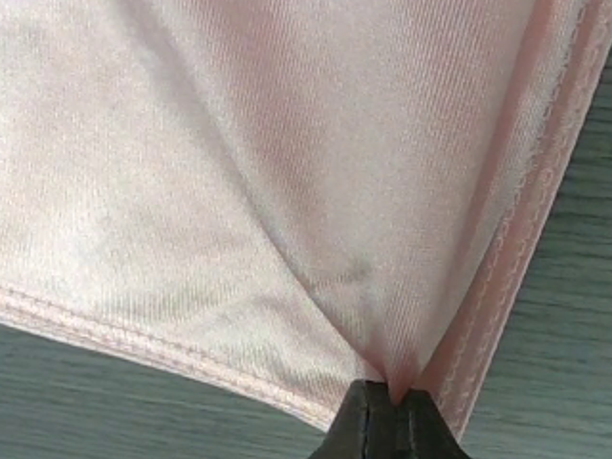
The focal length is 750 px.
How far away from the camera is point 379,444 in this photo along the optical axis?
0.365 ft

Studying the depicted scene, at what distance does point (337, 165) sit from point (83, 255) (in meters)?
0.066

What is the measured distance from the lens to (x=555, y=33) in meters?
0.120

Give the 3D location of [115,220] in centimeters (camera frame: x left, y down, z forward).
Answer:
(4.0, -0.1, 16.7)

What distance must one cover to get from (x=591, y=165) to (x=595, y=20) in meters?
0.025

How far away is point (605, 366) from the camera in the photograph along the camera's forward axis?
142 mm

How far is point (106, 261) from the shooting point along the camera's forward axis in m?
0.173

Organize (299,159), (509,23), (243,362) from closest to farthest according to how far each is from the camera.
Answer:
(509,23)
(299,159)
(243,362)

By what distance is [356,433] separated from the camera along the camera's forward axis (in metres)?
0.116

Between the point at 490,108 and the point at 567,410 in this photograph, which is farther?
the point at 567,410

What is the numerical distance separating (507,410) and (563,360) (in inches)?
0.70

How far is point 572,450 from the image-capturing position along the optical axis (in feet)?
0.502

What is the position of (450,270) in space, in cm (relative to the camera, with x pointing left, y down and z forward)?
(-2.8, 0.8, 14.2)

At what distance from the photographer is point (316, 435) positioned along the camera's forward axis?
176 mm

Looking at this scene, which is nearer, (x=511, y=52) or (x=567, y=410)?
(x=511, y=52)

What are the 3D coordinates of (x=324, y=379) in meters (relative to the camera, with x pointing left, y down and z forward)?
(-0.004, 0.033, 0.162)

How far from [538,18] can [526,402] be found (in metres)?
0.078

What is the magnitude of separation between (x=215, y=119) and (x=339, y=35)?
3.0 centimetres

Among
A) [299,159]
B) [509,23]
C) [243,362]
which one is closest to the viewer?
[509,23]

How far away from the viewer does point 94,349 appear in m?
0.186

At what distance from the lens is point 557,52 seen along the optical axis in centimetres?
12.1

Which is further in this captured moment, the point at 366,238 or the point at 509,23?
the point at 366,238
